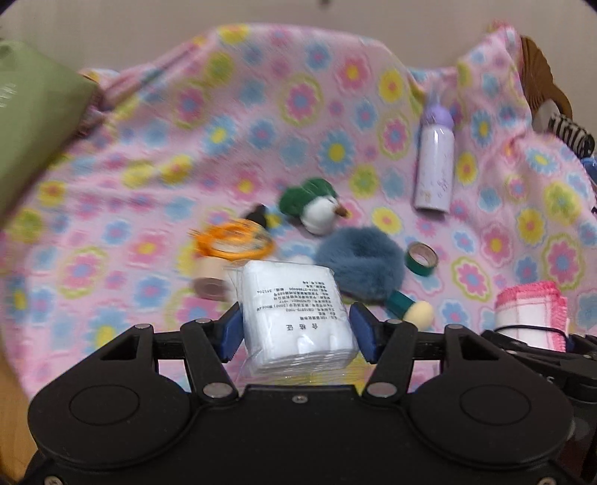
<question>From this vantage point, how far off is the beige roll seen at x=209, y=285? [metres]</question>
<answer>0.26m.</answer>
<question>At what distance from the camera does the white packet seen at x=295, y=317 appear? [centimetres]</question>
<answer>12cm.</answer>
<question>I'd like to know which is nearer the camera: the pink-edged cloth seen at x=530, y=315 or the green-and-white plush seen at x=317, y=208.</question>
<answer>The pink-edged cloth.</answer>
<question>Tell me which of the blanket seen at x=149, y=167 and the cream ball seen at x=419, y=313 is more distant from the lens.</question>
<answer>The blanket.</answer>
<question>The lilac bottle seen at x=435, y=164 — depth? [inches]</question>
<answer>16in.</answer>
